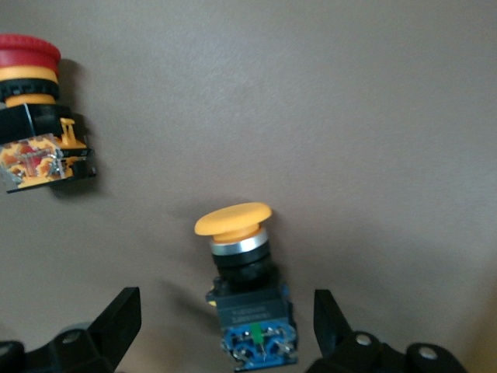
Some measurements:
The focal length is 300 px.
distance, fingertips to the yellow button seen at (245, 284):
25 mm
